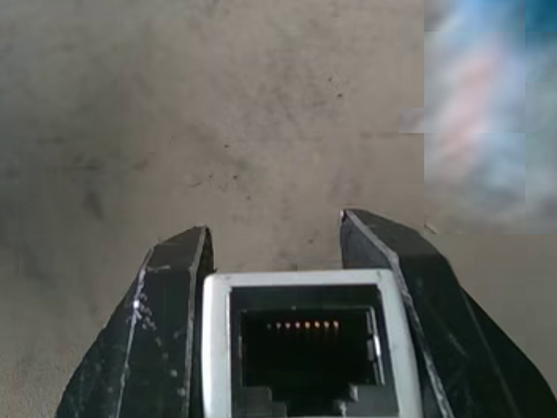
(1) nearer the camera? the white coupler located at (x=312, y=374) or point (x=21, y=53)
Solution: white coupler located at (x=312, y=374)
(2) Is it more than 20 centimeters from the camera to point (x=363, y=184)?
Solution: No.
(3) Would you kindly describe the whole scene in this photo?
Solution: Two scuffed black gripper fingers hold a white-framed piece with a dark socket, and a row of small metal contacts shows inside it. Behind them is a plain greyish-brown surface with a few dark specks and smudges. A blurry patch of blue, white and pink appears in the upper right corner.
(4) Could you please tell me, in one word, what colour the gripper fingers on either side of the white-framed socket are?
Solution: Black
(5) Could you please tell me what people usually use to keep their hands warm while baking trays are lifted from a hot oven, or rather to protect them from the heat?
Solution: Oven mitts
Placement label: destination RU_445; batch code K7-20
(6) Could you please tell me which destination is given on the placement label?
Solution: The destination given is RU_445.
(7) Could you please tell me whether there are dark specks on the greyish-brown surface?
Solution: Yes, there are a few.
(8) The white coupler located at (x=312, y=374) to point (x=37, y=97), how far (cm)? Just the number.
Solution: 9.3
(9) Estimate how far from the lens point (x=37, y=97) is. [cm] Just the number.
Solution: 13.4
